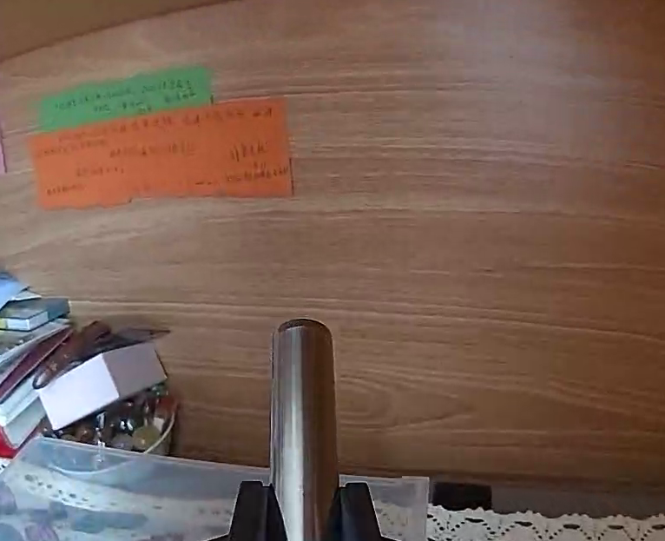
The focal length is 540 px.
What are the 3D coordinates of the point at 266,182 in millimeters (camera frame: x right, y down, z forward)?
(-41, -57, 339)

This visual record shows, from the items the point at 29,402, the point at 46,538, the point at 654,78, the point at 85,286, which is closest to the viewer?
the point at 654,78

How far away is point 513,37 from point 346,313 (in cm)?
20.7

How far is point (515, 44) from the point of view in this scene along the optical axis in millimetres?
276

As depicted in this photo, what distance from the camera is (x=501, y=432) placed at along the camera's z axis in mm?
364

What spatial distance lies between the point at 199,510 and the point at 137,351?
12.7cm

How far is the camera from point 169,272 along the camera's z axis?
0.38 meters

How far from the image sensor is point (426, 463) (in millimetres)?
384

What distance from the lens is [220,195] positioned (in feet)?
1.14

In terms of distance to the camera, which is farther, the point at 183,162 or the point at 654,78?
the point at 183,162

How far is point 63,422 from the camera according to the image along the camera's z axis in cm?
34.2

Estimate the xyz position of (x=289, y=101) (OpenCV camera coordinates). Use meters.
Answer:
(-0.025, -0.104, 0.316)

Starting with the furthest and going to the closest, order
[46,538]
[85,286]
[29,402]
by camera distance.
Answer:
[85,286] > [29,402] > [46,538]

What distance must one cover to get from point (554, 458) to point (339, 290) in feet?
0.67

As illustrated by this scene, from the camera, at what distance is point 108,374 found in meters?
0.33

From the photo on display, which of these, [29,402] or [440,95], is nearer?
[440,95]

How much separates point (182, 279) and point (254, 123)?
0.412ft

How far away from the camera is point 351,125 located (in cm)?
31.5

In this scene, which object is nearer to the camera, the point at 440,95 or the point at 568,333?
the point at 440,95

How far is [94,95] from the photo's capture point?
1.102ft

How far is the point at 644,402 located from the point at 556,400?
69mm

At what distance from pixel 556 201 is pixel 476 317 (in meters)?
0.09

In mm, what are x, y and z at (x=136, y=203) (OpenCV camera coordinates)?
(-137, -51, 362)
